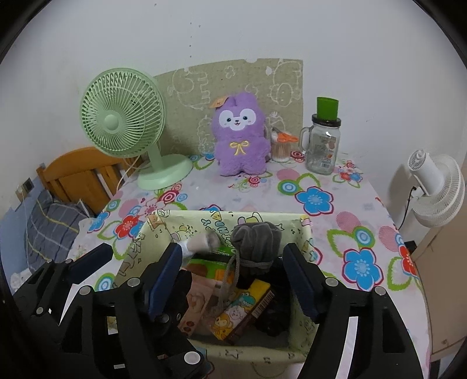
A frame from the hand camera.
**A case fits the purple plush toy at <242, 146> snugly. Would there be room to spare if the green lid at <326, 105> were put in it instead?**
Yes

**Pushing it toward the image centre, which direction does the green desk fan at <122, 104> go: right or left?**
Right

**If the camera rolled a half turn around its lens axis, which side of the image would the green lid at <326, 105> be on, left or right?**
Left

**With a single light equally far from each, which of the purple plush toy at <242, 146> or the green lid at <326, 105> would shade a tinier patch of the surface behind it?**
The green lid

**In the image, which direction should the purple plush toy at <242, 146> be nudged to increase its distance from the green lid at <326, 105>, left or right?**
Left

